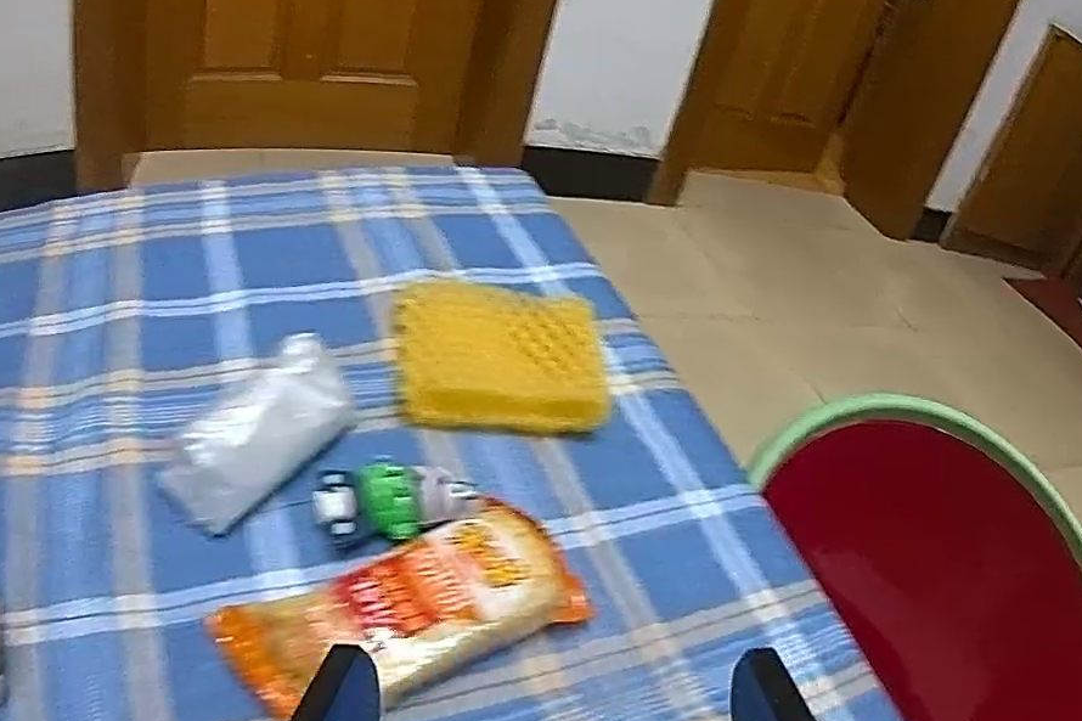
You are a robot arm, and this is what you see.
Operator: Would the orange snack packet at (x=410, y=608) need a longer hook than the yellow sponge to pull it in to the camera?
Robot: No
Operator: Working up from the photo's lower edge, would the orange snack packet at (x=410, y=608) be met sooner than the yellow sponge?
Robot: Yes
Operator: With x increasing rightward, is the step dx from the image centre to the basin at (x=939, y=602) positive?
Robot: Yes
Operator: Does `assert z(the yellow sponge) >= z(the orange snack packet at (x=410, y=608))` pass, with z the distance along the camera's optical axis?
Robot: Yes
